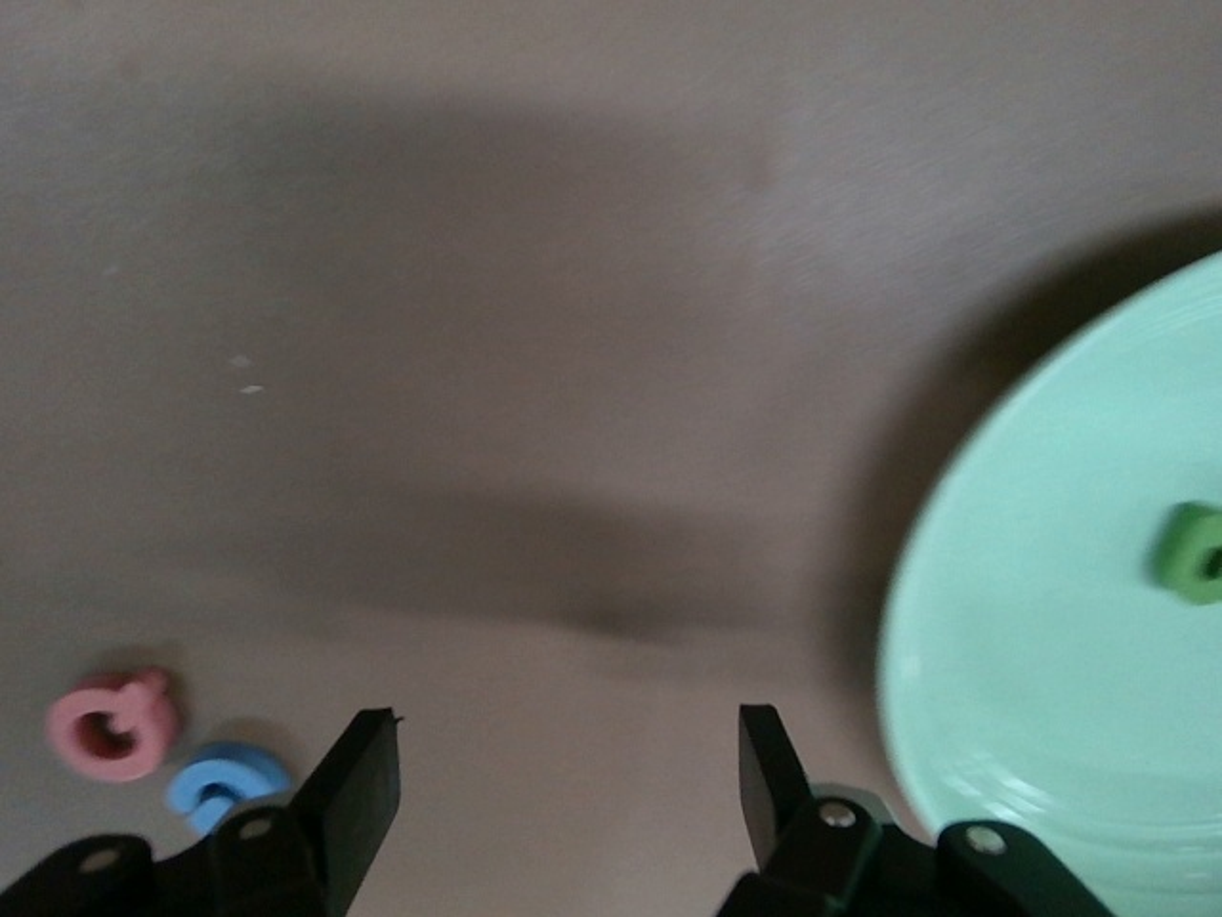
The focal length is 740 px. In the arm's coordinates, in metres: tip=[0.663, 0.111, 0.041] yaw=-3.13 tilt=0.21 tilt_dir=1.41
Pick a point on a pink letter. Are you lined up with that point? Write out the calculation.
Pink letter: pixel (117, 726)
Going straight down, the gripper lands at: (580, 627)
Error right in the image ≈ -0.133 m
Error up in the image ≈ -0.028 m
Image right, in the arm's axes = (cos(yaw), sin(yaw)) = (cos(-3.13), sin(-3.13)) = (-1.000, -0.012)
Image up, in the arm's axes = (-sin(yaw), cos(yaw)) = (0.012, -1.000)
Move = error right × image right + error up × image up = -0.133 × (-1.000, -0.012) + (-0.028) × (0.012, -1.000) = (0.133, 0.030) m
Goal = tip + move = (0.663, 0.111) + (0.133, 0.030) = (0.796, 0.141) m
Distance to move = √(0.133² + 0.030²) = 0.136 m
Lined up (within 0.02 m)? 0.136 ≥ 0.02, so no
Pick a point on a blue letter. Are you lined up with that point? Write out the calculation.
Blue letter: pixel (226, 784)
Going straight down, the gripper lands at: (580, 627)
Error right in the image ≈ -0.106 m
Error up in the image ≈ -0.050 m
Image right, in the arm's axes = (cos(yaw), sin(yaw)) = (cos(-3.13), sin(-3.13)) = (-1.000, -0.012)
Image up, in the arm's axes = (-sin(yaw), cos(yaw)) = (0.012, -1.000)
Move = error right × image right + error up × image up = -0.106 × (-1.000, -0.012) + (-0.050) × (0.012, -1.000) = (0.105, 0.051) m
Goal = tip + move = (0.663, 0.111) + (0.105, 0.051) = (0.768, 0.162) m
Distance to move = √(0.105² + 0.051²) = 0.117 m
Lined up (within 0.02 m)? 0.117 ≥ 0.02, so no
